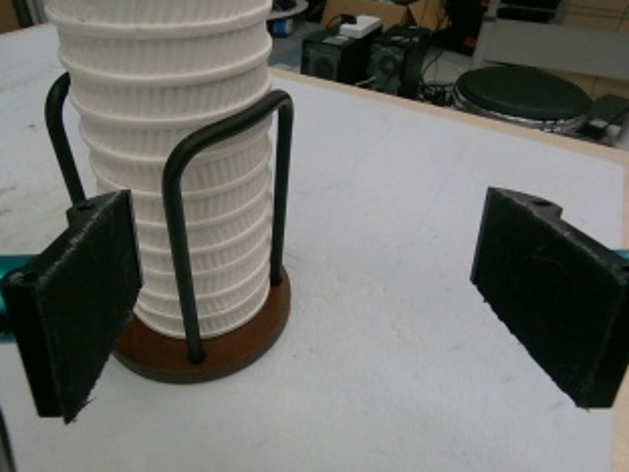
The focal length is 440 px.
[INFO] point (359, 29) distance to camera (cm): 172
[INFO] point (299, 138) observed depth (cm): 41
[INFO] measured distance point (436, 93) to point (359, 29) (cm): 50
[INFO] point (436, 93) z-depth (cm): 202
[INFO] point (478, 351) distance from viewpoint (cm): 24
